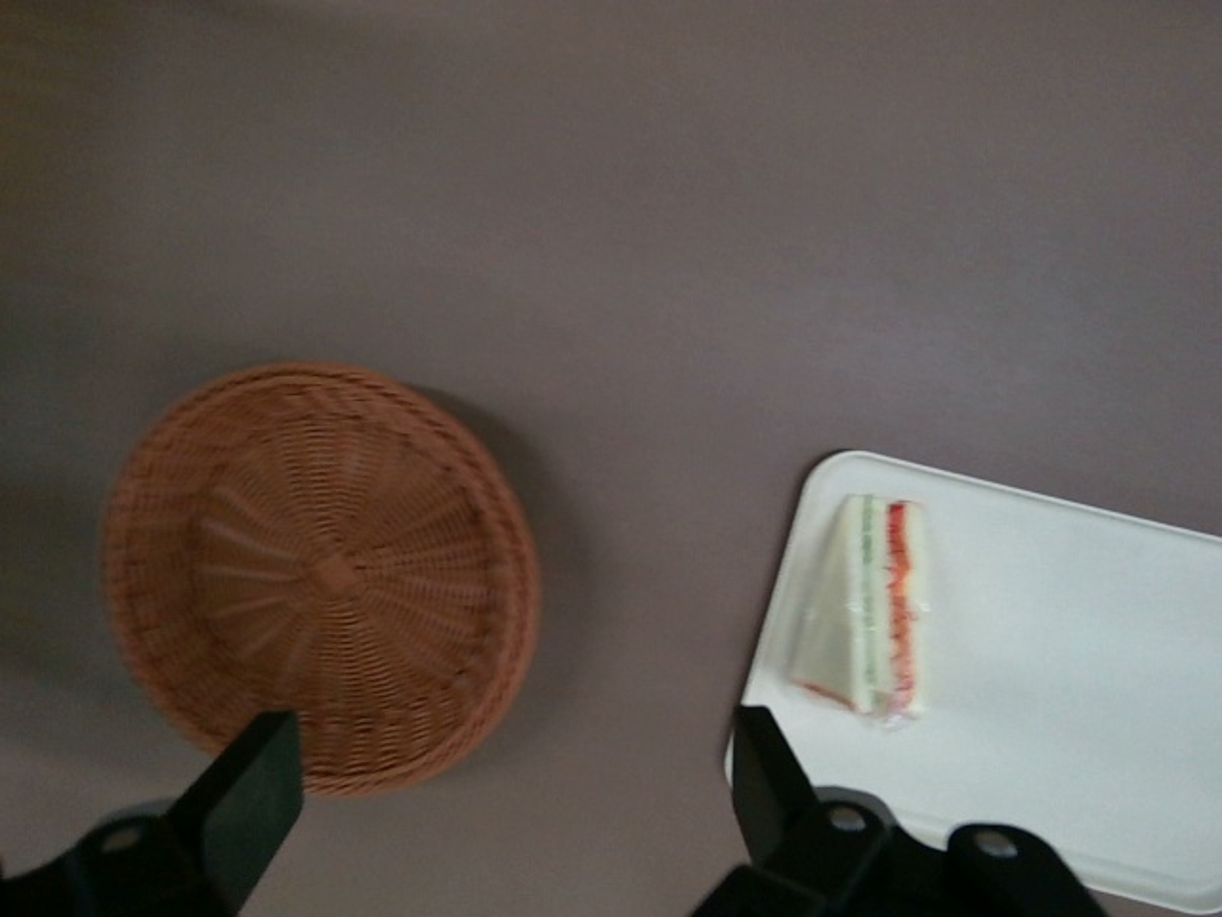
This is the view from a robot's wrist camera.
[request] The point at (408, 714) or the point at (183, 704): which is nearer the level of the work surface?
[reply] The point at (408, 714) is lower.
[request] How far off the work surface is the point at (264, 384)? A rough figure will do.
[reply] It's 6 centimetres up.
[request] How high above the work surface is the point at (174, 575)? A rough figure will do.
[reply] Its height is 2 centimetres.
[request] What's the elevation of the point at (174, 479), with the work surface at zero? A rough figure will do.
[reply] Its height is 3 centimetres.
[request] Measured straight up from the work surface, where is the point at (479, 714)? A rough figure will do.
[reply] It's 6 centimetres up.
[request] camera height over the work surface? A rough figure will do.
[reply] It's 50 centimetres up.
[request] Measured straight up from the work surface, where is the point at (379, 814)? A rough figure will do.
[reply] Its height is 0 centimetres.
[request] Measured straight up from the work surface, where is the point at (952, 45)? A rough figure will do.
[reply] It's 0 centimetres up.
